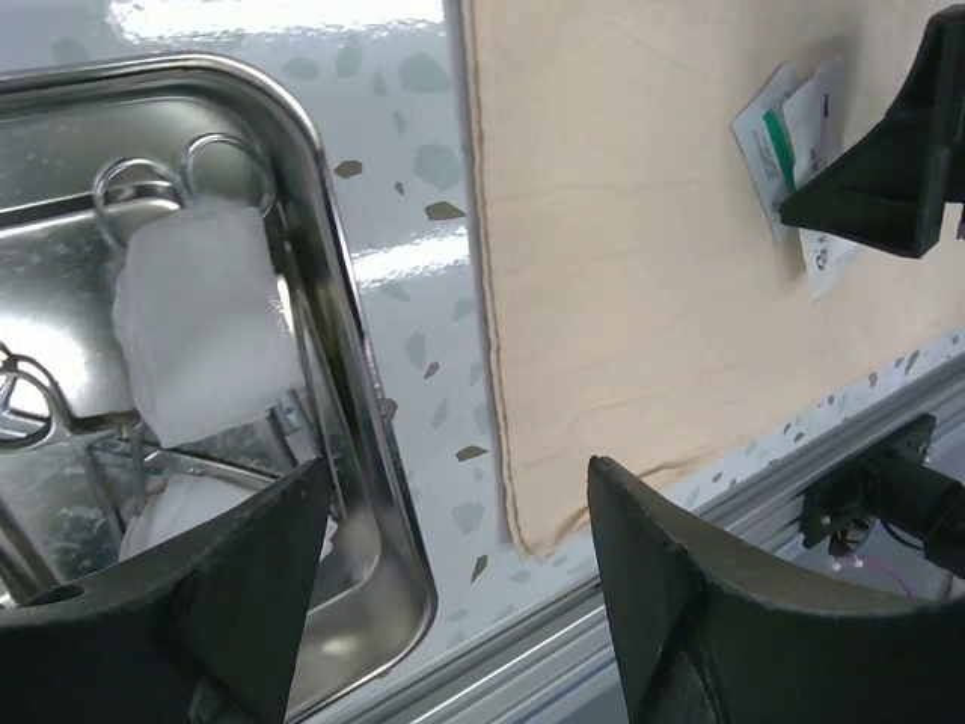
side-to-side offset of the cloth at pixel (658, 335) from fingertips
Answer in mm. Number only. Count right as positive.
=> 102
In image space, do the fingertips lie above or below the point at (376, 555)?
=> above
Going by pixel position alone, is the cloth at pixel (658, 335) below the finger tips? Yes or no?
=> no
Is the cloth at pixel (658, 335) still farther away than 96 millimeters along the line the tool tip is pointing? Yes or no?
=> yes
